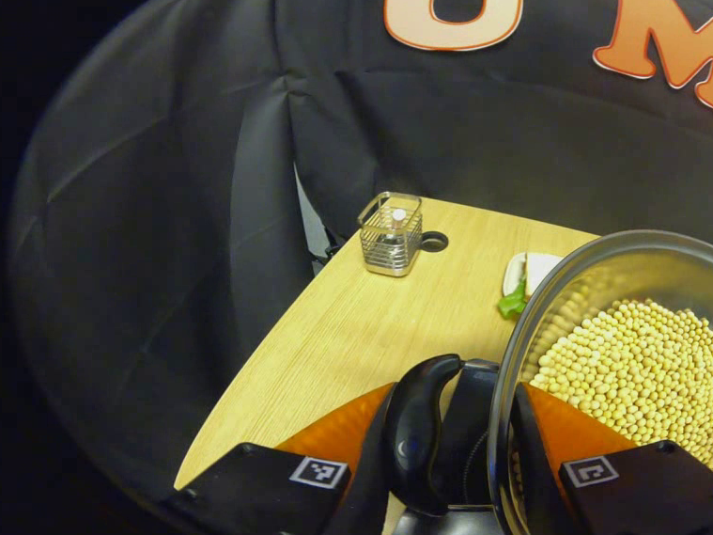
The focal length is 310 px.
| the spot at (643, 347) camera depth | 129mm. |
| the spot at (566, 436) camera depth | 71mm. |
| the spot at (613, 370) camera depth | 129mm. |
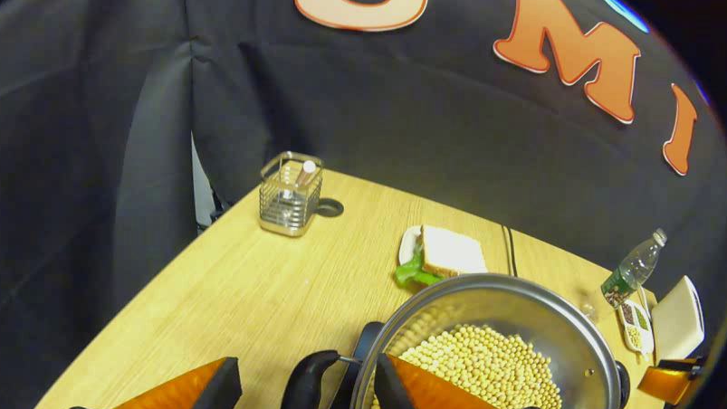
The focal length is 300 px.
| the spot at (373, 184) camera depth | 689mm. |
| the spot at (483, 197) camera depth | 645mm. |
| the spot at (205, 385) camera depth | 88mm. |
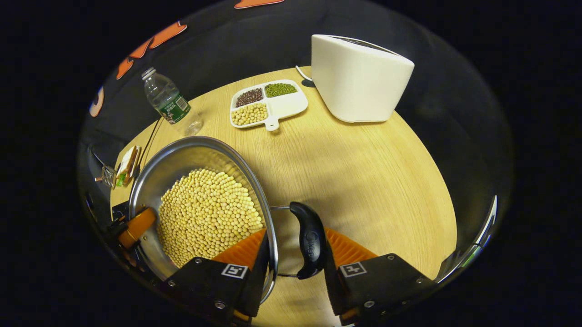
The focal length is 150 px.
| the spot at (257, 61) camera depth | 361mm. |
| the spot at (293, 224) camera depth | 178mm. |
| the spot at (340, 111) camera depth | 211mm. |
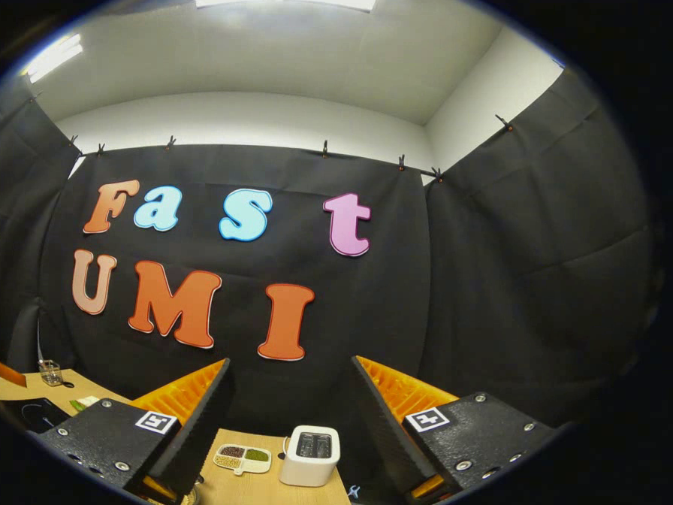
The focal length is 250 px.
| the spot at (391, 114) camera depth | 2158mm. |
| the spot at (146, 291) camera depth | 652mm. |
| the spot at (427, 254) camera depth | 933mm. |
